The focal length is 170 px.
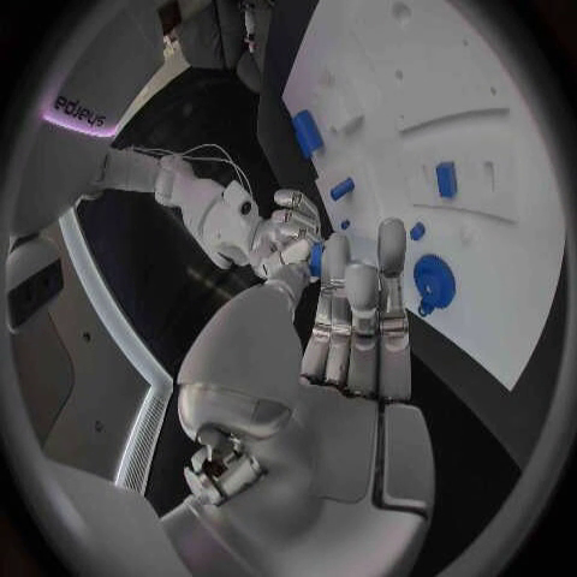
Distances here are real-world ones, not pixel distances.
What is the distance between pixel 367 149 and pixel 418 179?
0.254ft

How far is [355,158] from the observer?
0.629 ft

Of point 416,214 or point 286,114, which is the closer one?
point 416,214

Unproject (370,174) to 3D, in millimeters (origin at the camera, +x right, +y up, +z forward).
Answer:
(109, 124, 183)

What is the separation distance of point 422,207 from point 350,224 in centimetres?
15.3

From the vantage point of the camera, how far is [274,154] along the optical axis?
0.490 meters

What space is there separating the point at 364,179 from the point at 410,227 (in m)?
0.082

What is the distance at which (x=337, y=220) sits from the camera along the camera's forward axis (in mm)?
323

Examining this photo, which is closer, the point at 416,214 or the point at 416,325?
the point at 416,214

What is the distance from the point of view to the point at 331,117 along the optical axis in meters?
0.170

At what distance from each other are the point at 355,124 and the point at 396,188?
0.273 ft

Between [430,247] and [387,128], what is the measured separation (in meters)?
0.119

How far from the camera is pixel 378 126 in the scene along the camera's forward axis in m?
0.129

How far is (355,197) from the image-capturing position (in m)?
0.228

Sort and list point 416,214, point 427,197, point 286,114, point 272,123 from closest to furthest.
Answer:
point 427,197 → point 416,214 → point 286,114 → point 272,123

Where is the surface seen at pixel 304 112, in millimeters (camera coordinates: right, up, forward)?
(23, 234, 206)

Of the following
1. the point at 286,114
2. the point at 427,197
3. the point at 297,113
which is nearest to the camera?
the point at 427,197

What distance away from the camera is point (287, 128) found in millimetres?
314

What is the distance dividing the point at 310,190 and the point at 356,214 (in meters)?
0.191

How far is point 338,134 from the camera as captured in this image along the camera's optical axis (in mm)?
192

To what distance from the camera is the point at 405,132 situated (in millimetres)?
106

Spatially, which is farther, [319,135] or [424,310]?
[319,135]

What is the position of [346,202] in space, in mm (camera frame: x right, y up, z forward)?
(97, 119, 255)
